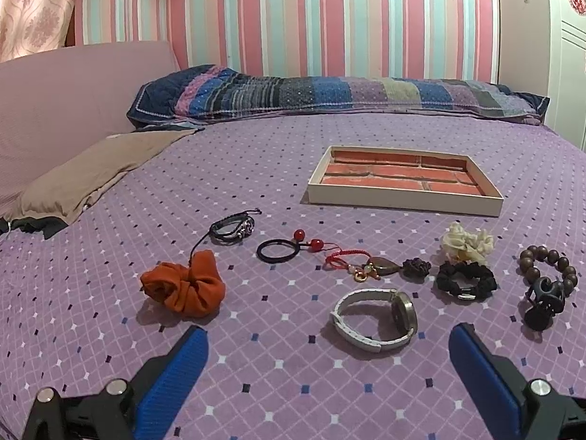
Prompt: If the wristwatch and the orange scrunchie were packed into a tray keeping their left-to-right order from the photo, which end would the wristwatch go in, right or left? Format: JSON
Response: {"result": "right"}

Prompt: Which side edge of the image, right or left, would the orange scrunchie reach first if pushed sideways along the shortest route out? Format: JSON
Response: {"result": "left"}

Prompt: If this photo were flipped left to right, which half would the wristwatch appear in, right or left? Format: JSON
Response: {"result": "left"}

